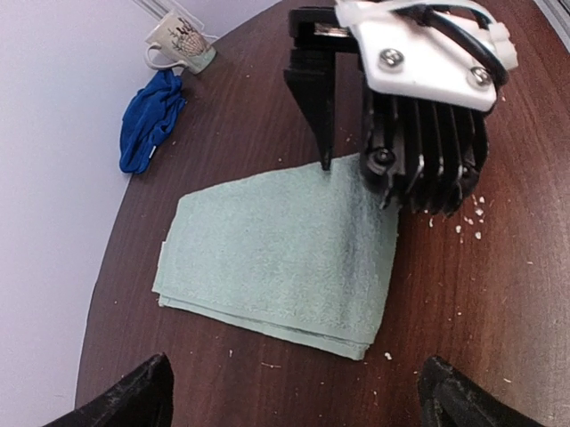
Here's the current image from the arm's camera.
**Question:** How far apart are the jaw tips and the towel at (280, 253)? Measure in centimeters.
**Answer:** 13 centimeters

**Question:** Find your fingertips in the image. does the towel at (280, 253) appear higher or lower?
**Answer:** higher

